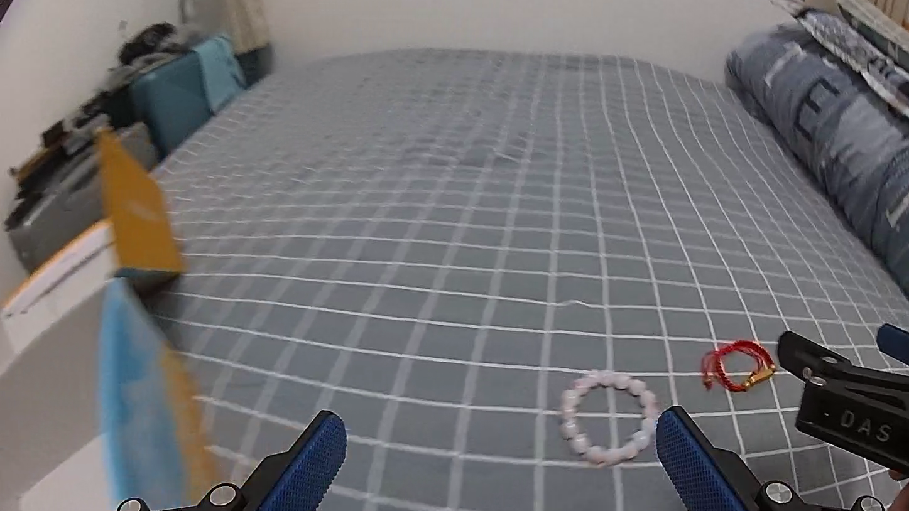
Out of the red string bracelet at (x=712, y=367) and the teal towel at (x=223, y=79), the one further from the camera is the teal towel.
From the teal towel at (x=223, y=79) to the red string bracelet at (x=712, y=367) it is 130.2 centimetres.
